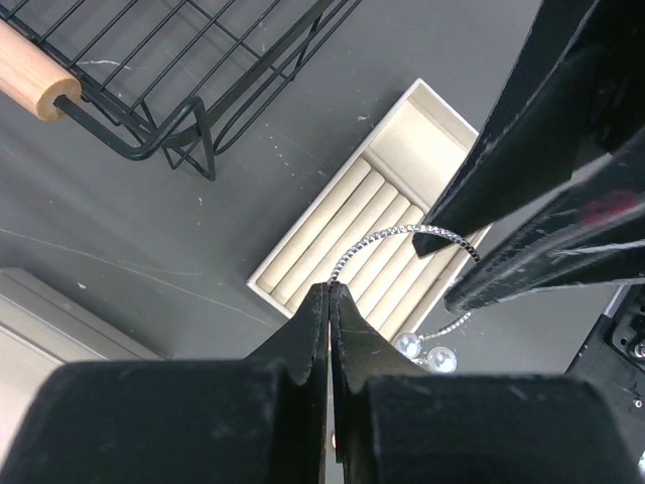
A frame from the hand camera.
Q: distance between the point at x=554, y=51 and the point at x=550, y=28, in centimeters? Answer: 0.7 cm
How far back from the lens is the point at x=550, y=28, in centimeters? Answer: 10.4 cm
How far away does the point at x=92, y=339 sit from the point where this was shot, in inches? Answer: 10.1 in
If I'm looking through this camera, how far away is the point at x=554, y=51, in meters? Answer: 0.103 m
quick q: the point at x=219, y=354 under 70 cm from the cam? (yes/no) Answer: yes
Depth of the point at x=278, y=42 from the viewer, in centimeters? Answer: 19.1 cm
